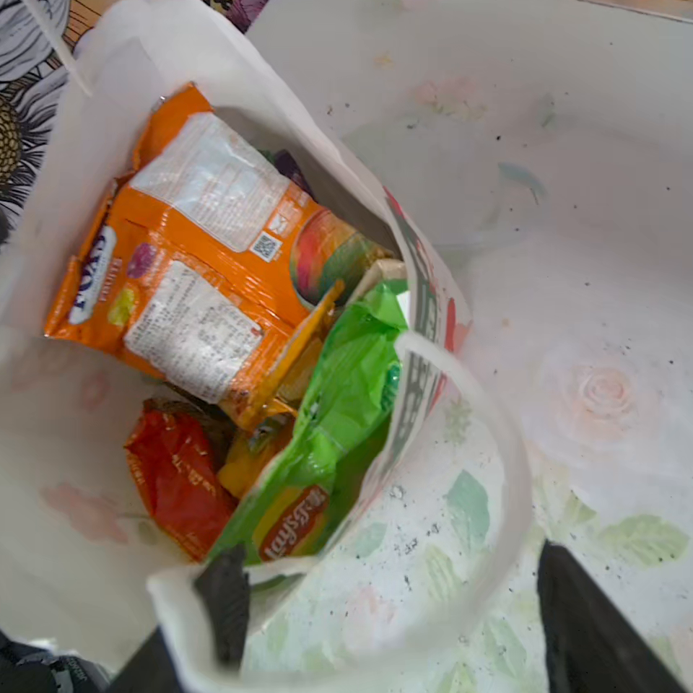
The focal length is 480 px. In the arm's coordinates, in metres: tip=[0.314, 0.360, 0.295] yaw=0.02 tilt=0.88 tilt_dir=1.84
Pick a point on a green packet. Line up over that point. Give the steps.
Green packet: at (349, 393)
Where the gripper would land: (499, 524)
Error right in the image ≈ -0.042 m
Error up in the image ≈ 0.053 m
Image right, in the arm's axes = (cos(yaw), sin(yaw)) = (cos(0.02), sin(0.02)) = (1.000, 0.020)
Image up, in the arm's axes = (-sin(yaw), cos(yaw)) = (-0.020, 1.000)
Move = error right × image right + error up × image up = -0.042 × (1.000, 0.020) + 0.053 × (-0.020, 1.000) = (-0.043, 0.052) m
New position = tip + move = (0.314, 0.360) + (-0.043, 0.052) = (0.271, 0.412) m
Length of the move = √((-0.043)² + 0.052²) = 0.067 m
Lined up already (within 0.02 m)? 0.067 ≥ 0.02, so no
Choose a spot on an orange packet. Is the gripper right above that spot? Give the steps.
Orange packet: at (193, 289)
Where the gripper would land: (499, 524)
Error right in the image ≈ -0.124 m
Error up in the image ≈ 0.105 m
Image right, in the arm's axes = (cos(yaw), sin(yaw)) = (cos(0.02), sin(0.02)) = (1.000, 0.020)
Image up, in the arm's axes = (-sin(yaw), cos(yaw)) = (-0.020, 1.000)
Move = error right × image right + error up × image up = -0.124 × (1.000, 0.020) + 0.105 × (-0.020, 1.000) = (-0.126, 0.103) m
New position = tip + move = (0.314, 0.360) + (-0.126, 0.103) = (0.188, 0.463) m
Length of the move = √((-0.126)² + 0.103²) = 0.163 m
Lined up (within 0.02 m)? 0.163 ≥ 0.02, so no
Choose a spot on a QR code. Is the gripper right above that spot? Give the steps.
QR code: at (265, 245)
Where the gripper would land: (499, 524)
Error right in the image ≈ -0.087 m
Error up in the image ≈ 0.124 m
Image right, in the arm's axes = (cos(yaw), sin(yaw)) = (cos(0.02), sin(0.02)) = (1.000, 0.020)
Image up, in the arm's axes = (-sin(yaw), cos(yaw)) = (-0.020, 1.000)
Move = error right × image right + error up × image up = -0.087 × (1.000, 0.020) + 0.124 × (-0.020, 1.000) = (-0.089, 0.122) m
New position = tip + move = (0.314, 0.360) + (-0.089, 0.122) = (0.225, 0.482) m
Length of the move = √((-0.089)² + 0.122²) = 0.151 m
Lined up (within 0.02 m)? 0.151 ≥ 0.02, so no
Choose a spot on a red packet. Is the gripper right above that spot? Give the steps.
Red packet: at (176, 476)
Where the gripper would land: (499, 524)
Error right in the image ≈ -0.141 m
Error up in the image ≈ 0.026 m
Image right, in the arm's axes = (cos(yaw), sin(yaw)) = (cos(0.02), sin(0.02)) = (1.000, 0.020)
Image up, in the arm's axes = (-sin(yaw), cos(yaw)) = (-0.020, 1.000)
Move = error right × image right + error up × image up = -0.141 × (1.000, 0.020) + 0.026 × (-0.020, 1.000) = (-0.142, 0.023) m
New position = tip + move = (0.314, 0.360) + (-0.142, 0.023) = (0.172, 0.383) m
Length of the move = √((-0.142)² + 0.023²) = 0.144 m
Lined up (within 0.02 m)? 0.144 ≥ 0.02, so no
